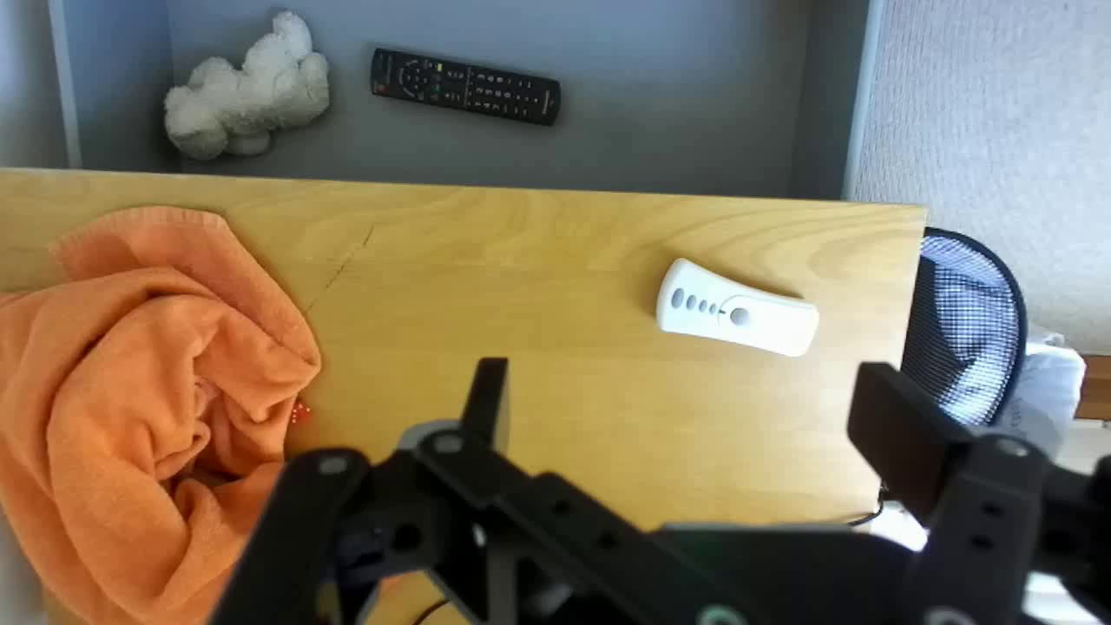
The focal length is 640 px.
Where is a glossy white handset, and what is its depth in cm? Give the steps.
Location: (764, 319)
Endpoints: (660, 290), (810, 343)
Size in the image = √((810 − 660)² + (343 − 290)²) = 159 px
Real size ≈ 13.8 cm
Distance from the camera = focal length × real size / size in the image = 640 × 13.8 / 159 = 55.5 cm
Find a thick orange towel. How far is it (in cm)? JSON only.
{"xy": [112, 373], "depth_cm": 46.5}
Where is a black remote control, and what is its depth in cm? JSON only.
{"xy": [466, 87], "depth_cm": 70.4}
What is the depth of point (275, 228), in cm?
53.5
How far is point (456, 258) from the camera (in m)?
0.542
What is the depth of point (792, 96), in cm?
72.2
